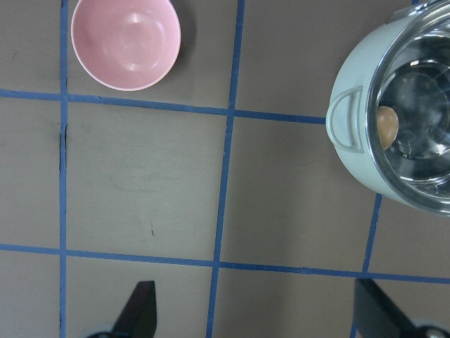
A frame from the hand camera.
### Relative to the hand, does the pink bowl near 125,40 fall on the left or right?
Left.

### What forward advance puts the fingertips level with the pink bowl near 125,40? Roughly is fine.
~0.31 m.

